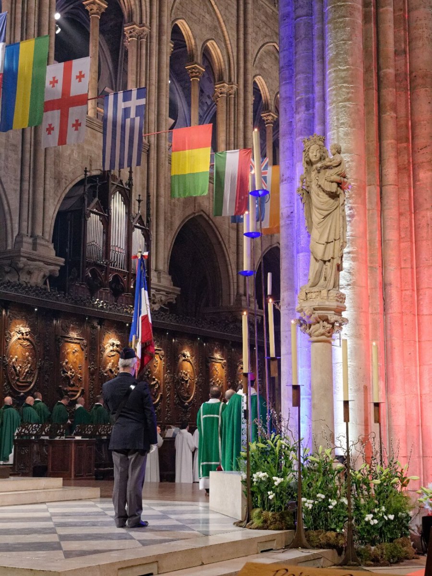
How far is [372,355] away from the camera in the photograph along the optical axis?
822cm

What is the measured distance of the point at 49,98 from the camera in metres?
13.3

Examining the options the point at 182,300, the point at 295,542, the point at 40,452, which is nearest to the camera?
the point at 295,542

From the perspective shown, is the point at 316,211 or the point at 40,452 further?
the point at 40,452

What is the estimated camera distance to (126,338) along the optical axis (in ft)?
66.8

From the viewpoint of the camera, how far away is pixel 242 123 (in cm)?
2683

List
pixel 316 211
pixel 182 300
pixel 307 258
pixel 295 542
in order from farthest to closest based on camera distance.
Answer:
pixel 182 300 > pixel 307 258 > pixel 316 211 > pixel 295 542

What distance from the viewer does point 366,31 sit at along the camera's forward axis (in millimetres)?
11180

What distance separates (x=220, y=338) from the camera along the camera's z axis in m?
24.2

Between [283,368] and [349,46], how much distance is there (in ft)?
14.2

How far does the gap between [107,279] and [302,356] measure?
1100cm

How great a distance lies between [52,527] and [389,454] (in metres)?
4.76

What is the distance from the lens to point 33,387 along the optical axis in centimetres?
1753

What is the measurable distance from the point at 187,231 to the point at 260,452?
1961 cm

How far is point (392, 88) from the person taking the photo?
11031 millimetres

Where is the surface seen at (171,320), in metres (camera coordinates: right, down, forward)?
(-1.25, 0.91, 21.97)

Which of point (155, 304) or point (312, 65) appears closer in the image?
point (312, 65)

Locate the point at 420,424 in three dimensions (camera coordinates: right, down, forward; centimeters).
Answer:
(271, 181, 1037)

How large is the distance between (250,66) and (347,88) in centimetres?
1824

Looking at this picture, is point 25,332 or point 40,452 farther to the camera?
point 25,332

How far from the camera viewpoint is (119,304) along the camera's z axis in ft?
67.6

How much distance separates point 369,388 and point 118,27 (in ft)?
67.4

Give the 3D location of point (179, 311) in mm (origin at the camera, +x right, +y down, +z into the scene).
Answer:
(-1314, 850, 27938)
